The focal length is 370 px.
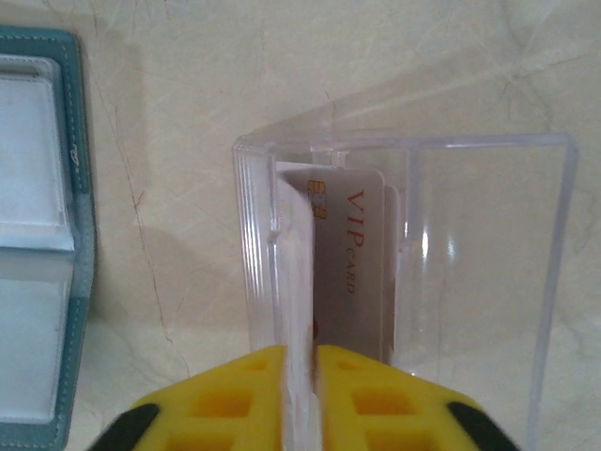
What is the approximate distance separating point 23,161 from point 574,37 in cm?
19.8

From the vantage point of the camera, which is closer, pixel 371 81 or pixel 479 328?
pixel 371 81

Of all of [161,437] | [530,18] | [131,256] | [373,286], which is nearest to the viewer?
[161,437]

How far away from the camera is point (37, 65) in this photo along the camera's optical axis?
4.98 inches

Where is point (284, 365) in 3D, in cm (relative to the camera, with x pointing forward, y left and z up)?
(8.4, 0.3, -3.2)

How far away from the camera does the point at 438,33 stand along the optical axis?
12.7 centimetres

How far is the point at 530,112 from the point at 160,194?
0.14 m

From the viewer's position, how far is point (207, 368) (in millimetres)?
165

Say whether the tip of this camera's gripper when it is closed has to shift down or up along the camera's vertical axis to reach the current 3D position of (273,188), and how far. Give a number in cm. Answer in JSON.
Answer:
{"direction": "up", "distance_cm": 5.0}

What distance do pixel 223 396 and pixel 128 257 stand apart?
0.10 meters

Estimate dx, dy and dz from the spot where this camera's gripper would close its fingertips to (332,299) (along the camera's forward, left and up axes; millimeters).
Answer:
(9, -9, 15)

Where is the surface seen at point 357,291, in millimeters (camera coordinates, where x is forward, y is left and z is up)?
(98, -16, -17)

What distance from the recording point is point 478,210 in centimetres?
14.3

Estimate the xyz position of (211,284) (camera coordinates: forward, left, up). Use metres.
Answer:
(0.154, 0.035, -0.024)

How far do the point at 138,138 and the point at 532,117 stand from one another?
14.7 centimetres

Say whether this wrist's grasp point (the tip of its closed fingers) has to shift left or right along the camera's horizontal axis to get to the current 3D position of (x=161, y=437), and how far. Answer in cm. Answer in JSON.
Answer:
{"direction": "left", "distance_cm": 2.2}

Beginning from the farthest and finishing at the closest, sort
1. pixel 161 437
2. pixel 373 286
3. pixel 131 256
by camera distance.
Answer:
pixel 131 256
pixel 373 286
pixel 161 437

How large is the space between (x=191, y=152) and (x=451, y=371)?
0.474 feet

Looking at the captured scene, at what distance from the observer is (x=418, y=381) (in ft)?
0.23

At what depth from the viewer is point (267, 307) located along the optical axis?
156 mm

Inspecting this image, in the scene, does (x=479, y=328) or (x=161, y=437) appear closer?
(x=161, y=437)

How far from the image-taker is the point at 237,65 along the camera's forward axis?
13.2 cm

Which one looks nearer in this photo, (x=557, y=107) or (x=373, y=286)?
(x=373, y=286)

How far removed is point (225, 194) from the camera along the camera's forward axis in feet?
0.47

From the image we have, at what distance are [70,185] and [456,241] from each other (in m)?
0.15

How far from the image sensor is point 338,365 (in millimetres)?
78

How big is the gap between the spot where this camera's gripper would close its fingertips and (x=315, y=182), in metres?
0.05
